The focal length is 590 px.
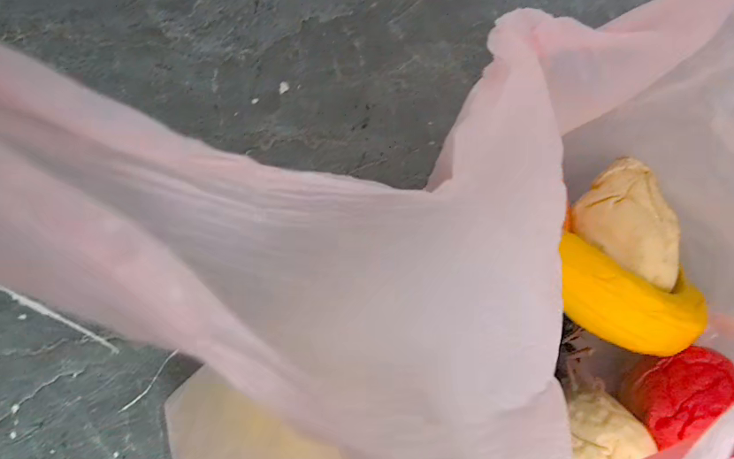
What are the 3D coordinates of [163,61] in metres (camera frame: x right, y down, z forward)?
(-0.095, -0.078, 0.340)

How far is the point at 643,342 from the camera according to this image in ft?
0.92

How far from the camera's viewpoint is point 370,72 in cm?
36.1

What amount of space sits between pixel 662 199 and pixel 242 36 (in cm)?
24.5

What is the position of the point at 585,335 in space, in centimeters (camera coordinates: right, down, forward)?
(12.2, 5.5, 31.2)

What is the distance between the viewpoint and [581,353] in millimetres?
307

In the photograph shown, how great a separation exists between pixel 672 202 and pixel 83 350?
0.30 metres

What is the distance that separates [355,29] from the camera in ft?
1.20

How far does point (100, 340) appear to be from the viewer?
1.001 ft

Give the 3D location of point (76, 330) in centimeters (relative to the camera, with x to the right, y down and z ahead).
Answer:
(-11.9, 4.2, 30.4)

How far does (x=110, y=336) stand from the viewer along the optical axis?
0.31 m

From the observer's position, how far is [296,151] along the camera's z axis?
342 millimetres

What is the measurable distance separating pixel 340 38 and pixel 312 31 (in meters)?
0.01

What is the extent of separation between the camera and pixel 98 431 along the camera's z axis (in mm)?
296

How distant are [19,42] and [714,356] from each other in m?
0.38

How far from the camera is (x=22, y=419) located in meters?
0.29
